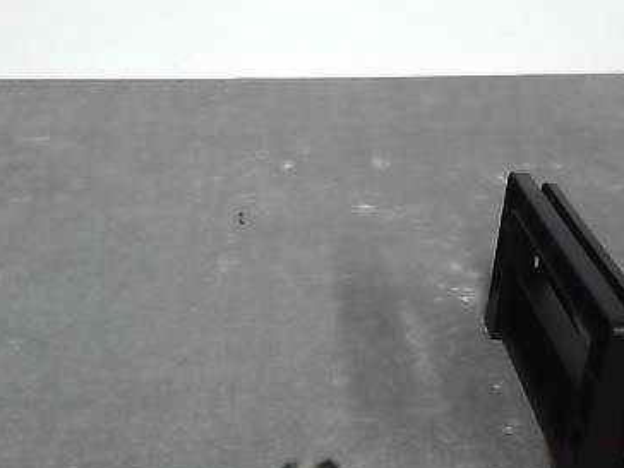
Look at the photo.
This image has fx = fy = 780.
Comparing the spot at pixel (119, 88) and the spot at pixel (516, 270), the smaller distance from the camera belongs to the spot at pixel (516, 270).
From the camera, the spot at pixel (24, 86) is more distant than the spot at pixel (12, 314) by 32.2 cm.
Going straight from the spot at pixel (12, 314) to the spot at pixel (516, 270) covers 23.7 cm.
